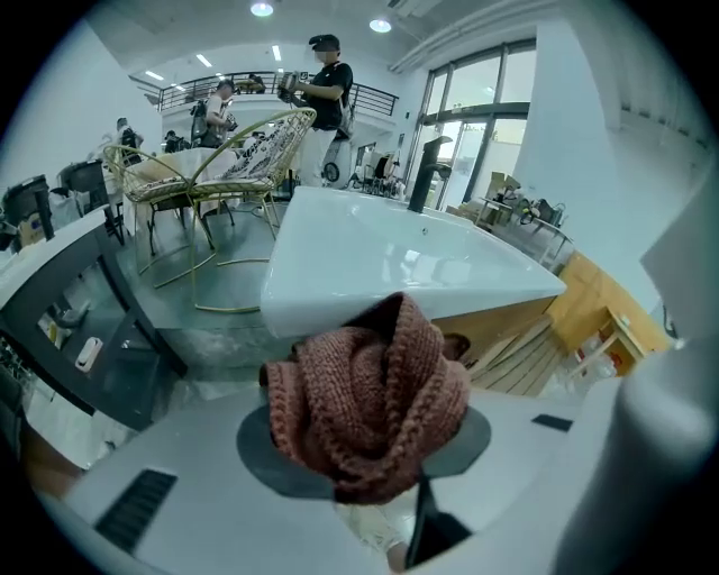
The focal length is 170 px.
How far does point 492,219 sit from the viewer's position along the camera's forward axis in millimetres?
1844

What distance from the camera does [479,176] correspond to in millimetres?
2301

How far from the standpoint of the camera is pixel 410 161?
3.283m

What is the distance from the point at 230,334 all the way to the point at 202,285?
1.167 feet

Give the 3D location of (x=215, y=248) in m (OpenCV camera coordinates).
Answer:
(-0.988, -0.280, 0.937)

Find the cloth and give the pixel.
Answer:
(371,394)

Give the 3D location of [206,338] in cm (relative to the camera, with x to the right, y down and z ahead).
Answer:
(-59.8, 19.2, 51.4)

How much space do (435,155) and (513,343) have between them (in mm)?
542

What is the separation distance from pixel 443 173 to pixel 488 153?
341.5 cm

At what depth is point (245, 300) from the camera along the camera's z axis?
2.135 ft

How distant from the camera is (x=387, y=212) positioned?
1.083ft

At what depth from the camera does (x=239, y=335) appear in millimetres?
550

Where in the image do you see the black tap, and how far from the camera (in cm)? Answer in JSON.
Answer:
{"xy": [424, 172], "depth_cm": 34.8}

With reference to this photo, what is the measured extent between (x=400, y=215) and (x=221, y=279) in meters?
0.879

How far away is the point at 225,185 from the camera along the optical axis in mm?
368

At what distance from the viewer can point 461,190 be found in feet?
8.778
